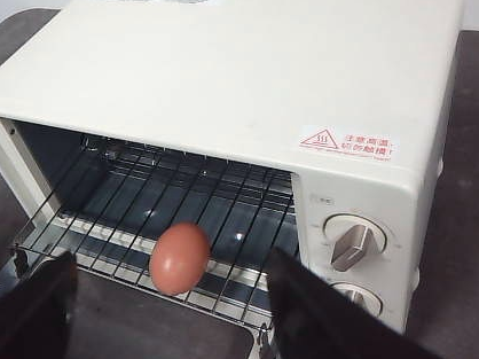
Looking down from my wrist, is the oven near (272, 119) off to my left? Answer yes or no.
no
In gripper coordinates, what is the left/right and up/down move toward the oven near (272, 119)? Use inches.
right 2.6 inches, down 1.4 inches
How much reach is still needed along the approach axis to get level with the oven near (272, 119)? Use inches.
8.3 inches
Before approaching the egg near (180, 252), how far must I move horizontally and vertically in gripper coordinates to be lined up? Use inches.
right 0.3 inches, down 6.4 inches
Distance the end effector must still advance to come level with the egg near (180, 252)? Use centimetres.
25.4 centimetres
